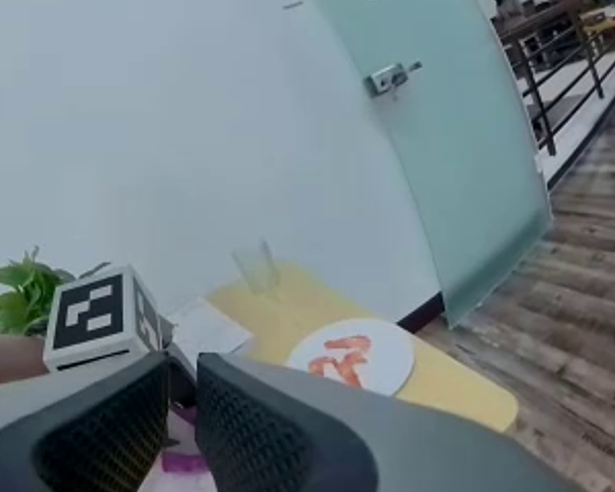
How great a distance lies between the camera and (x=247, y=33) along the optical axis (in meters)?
0.922

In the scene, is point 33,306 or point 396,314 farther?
point 396,314

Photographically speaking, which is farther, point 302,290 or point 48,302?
point 302,290

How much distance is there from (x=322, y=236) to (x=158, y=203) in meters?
0.581

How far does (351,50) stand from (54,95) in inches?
41.76

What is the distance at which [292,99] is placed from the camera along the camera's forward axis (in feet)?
3.350

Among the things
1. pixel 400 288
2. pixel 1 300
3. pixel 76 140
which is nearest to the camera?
pixel 1 300

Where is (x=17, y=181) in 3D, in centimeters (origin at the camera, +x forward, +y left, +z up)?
(68.5, 91.0, 19.4)

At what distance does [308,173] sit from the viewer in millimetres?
1082

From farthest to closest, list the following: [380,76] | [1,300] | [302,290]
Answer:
[380,76]
[302,290]
[1,300]

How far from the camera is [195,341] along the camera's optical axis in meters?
0.515

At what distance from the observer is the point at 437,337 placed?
1.440 meters

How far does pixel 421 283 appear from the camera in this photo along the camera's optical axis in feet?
4.459

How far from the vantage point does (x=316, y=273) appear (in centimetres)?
115.4

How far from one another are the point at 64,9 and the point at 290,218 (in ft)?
3.585

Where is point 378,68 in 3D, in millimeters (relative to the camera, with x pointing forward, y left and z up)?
(1092, -296, 635)

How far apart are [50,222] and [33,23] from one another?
72.4cm

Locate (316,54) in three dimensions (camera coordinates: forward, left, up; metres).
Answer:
(1.035, -0.072, 0.682)

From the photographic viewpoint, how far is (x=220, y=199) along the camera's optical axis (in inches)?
38.33

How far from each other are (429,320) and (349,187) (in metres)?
0.737

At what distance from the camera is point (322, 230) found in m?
1.136

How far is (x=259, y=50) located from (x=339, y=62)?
307mm

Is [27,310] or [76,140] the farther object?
[76,140]
